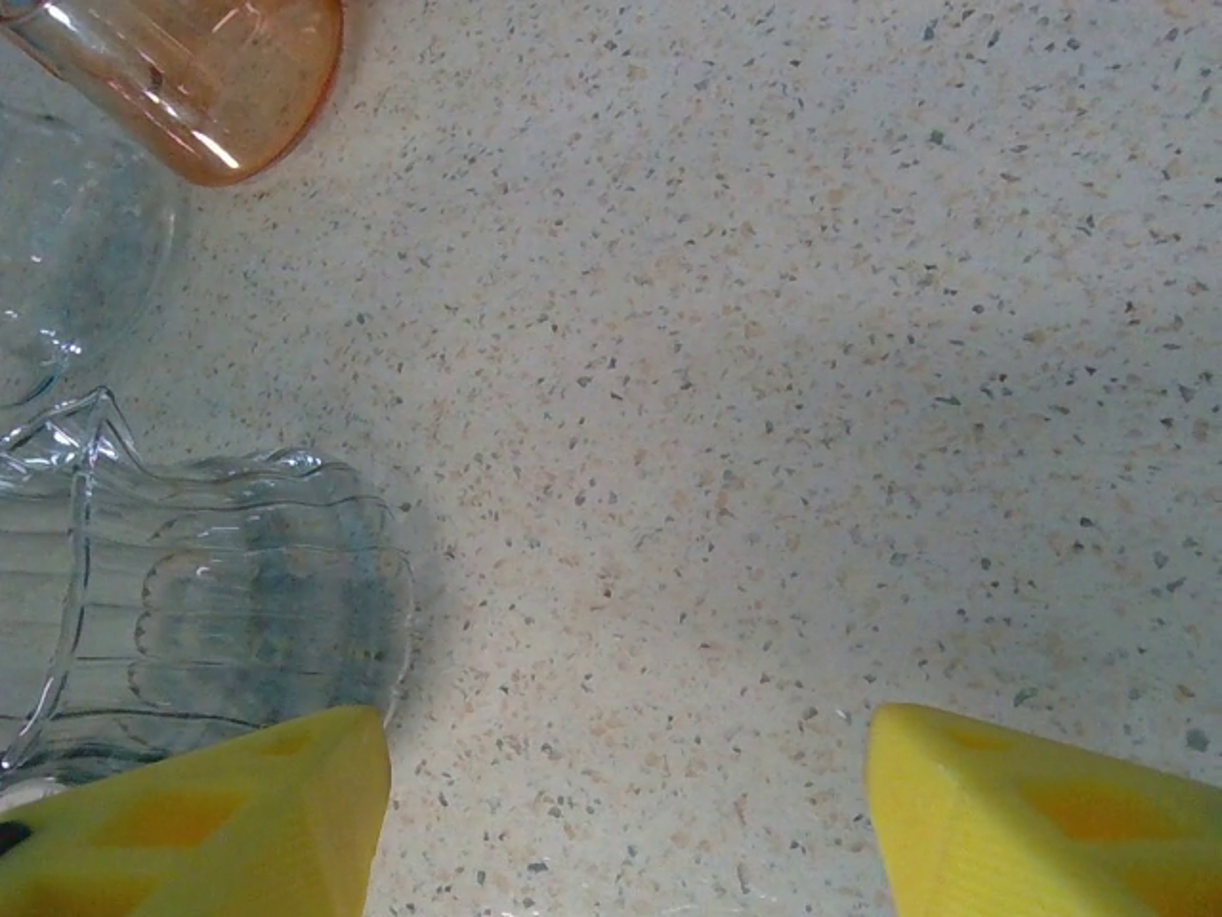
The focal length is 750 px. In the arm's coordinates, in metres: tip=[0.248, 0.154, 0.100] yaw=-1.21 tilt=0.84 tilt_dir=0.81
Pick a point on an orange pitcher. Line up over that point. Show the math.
Orange pitcher: at (218, 85)
Spot straight below the gripper: (795, 713)
Offset right in the image ≈ -0.187 m
Offset up in the image ≈ 0.220 m
Image right, in the arm's axes = (cos(yaw), sin(yaw)) = (cos(-1.21), sin(-1.21)) = (0.353, -0.936)
Image up, in the arm's axes = (-sin(yaw), cos(yaw)) = (0.936, 0.353)
Move = offset right · image right + offset up · image up = -0.187 · (0.353, -0.936) + 0.220 · (0.936, 0.353) = (0.140, 0.253) m
New position = tip + move = (0.248, 0.154) + (0.140, 0.253) = (0.388, 0.407) m
Distance to move = √(0.140² + 0.253²) = 0.289 m
Lined up before the move (within 0.02 m)? 0.289 ≥ 0.02, so no
